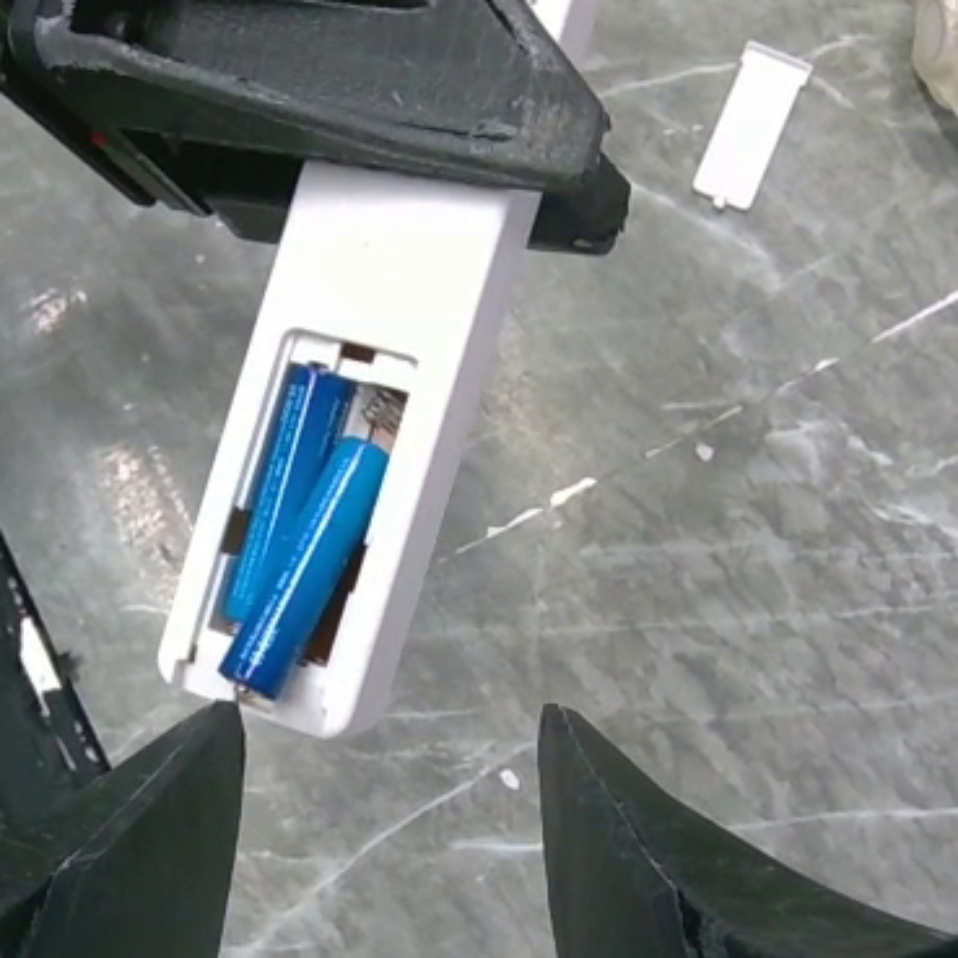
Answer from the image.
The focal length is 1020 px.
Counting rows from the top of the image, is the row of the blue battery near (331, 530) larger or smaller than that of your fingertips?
smaller
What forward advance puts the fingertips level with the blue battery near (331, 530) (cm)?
3.0 centimetres
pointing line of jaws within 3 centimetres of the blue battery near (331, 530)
yes
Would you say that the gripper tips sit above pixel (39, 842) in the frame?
yes
